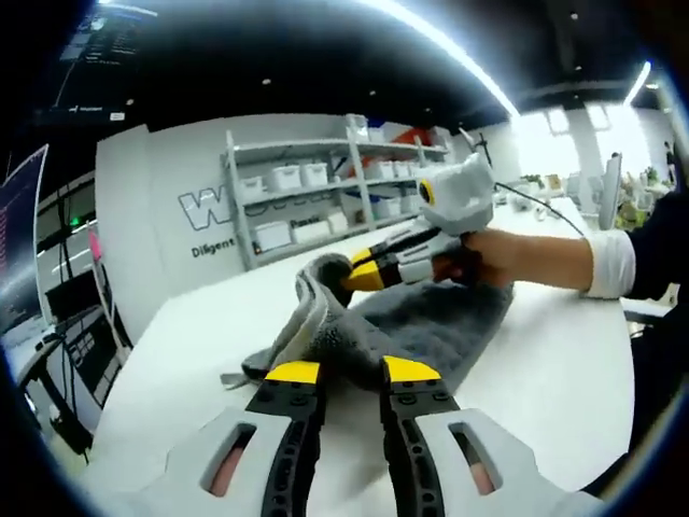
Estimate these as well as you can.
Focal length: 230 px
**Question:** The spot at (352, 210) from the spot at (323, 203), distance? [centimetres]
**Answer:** 45.8 centimetres

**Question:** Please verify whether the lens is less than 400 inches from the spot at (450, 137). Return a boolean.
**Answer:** true

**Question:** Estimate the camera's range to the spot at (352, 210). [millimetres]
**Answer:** 3258 millimetres

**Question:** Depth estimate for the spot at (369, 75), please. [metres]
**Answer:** 2.461 metres

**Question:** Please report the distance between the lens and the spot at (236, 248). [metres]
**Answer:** 2.356 metres

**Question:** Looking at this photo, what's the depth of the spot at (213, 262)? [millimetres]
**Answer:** 2223 millimetres

